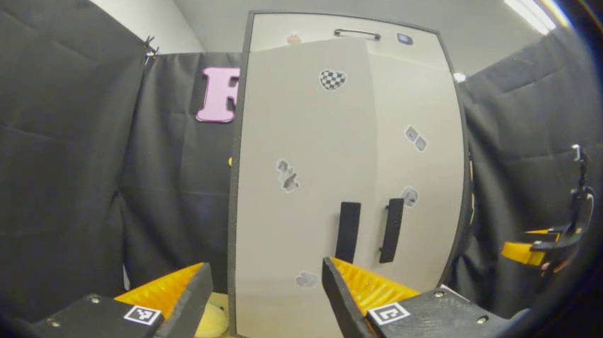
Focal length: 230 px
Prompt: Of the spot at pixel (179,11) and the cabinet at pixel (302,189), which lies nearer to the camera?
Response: the cabinet at pixel (302,189)

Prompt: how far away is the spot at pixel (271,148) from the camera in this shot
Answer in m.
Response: 0.410 metres

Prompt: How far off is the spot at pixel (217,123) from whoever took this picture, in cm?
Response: 94.7 centimetres

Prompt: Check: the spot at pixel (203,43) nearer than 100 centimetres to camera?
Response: no

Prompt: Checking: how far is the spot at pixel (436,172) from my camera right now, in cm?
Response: 40.7 centimetres

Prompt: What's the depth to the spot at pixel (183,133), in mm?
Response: 901 millimetres

